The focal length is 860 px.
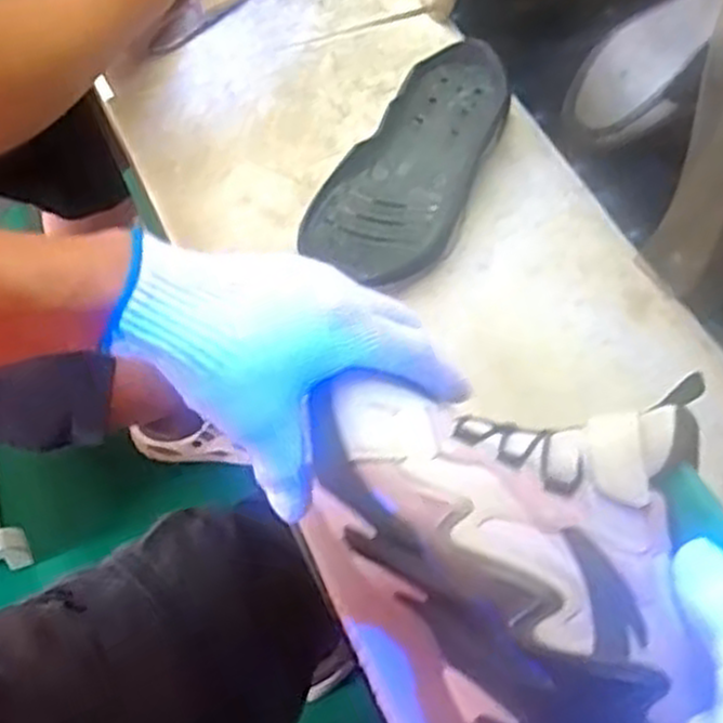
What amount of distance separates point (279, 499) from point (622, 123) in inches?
18.21

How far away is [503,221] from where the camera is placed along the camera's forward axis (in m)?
0.62

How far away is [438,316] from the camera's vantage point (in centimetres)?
57.0

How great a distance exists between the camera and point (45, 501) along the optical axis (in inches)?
51.53

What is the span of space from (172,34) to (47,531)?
2.856 ft

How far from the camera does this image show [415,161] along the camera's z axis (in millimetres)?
626

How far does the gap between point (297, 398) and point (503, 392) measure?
0.557ft

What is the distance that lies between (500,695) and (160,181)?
426 mm

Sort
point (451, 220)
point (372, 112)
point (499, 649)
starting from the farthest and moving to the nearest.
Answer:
point (372, 112)
point (451, 220)
point (499, 649)

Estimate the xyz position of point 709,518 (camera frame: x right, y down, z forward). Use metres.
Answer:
(0.148, 0.067, 0.370)

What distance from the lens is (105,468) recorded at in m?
1.32

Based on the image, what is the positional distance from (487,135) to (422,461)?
33.1 centimetres

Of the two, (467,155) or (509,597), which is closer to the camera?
(509,597)

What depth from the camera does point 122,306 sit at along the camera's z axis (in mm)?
386

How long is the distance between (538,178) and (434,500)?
332 millimetres

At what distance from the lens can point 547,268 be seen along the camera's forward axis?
0.60 m

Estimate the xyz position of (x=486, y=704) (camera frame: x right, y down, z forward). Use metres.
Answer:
(0.054, 0.149, 0.377)

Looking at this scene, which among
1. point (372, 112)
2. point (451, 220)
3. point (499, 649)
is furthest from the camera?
point (372, 112)

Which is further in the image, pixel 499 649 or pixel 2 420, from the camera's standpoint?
pixel 2 420

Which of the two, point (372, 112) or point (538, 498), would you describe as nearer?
point (538, 498)

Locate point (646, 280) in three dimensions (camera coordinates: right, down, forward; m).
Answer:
(0.197, -0.056, 0.600)

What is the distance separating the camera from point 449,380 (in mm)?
468

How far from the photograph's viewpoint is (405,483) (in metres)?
0.41
